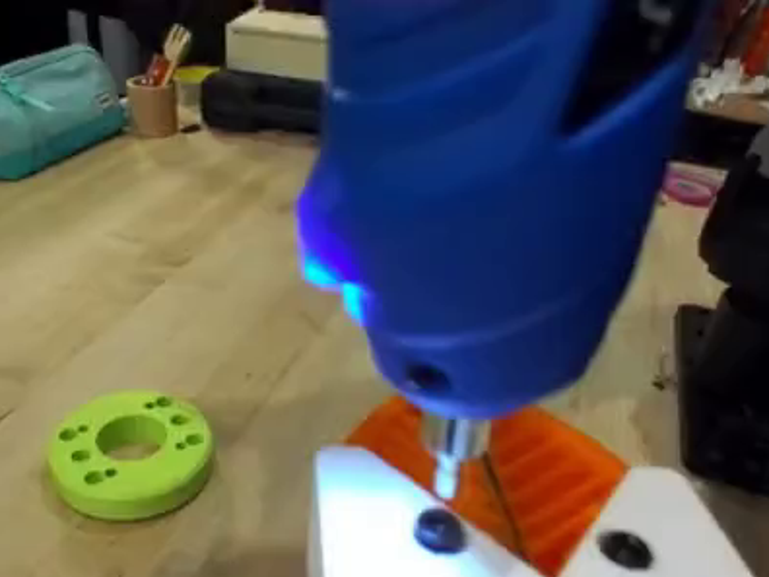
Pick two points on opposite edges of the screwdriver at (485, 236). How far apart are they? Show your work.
Actual size ≈ 4.1 cm
Edges: (297, 206), (631, 260)
Size in the image = √((631 - 297)² + (260 - 206)²) = 338 px
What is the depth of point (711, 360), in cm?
46.3
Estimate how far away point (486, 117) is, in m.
0.073
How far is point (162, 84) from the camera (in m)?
0.841
